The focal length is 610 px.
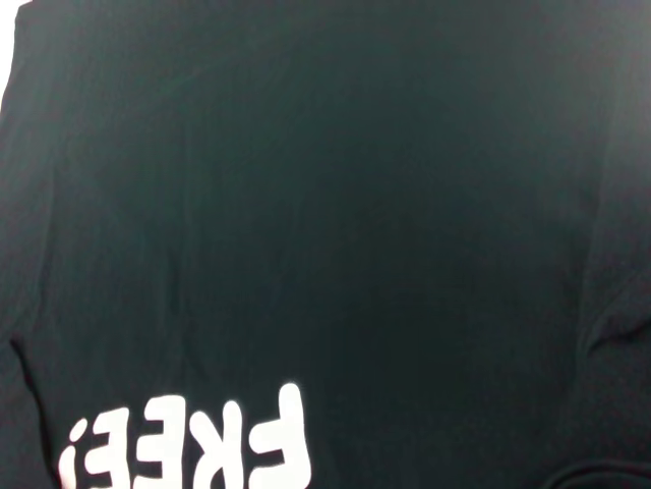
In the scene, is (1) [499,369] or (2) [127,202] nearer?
(1) [499,369]

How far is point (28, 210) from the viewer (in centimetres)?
49.7

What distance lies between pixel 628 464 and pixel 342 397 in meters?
0.116

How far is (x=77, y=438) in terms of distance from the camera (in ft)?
1.196

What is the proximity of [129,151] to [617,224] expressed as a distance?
1.100 feet

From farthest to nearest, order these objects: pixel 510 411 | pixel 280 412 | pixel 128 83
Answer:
1. pixel 128 83
2. pixel 280 412
3. pixel 510 411

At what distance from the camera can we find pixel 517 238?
0.253 metres

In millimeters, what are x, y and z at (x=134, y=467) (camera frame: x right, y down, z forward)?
(-105, 117, 331)

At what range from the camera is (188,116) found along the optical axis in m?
0.419

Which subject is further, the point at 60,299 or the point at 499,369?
the point at 60,299

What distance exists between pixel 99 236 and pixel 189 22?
0.172 metres

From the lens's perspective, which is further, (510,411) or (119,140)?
(119,140)

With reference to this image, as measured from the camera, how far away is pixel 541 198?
9.99 inches

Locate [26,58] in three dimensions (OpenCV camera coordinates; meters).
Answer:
(-0.298, -0.183, 0.609)

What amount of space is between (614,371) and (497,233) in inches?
2.80

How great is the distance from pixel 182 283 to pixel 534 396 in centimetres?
21.2

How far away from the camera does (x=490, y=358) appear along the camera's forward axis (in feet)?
0.795

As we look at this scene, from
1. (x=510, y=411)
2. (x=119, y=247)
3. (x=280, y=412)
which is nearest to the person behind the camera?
(x=510, y=411)

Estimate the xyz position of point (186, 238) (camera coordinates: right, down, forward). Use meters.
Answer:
(-0.088, -0.004, 0.374)

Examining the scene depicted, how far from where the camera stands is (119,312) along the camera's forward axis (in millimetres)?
385

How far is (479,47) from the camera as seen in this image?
0.987 ft

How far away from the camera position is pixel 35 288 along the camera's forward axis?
0.449m

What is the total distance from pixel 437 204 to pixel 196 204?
165 millimetres
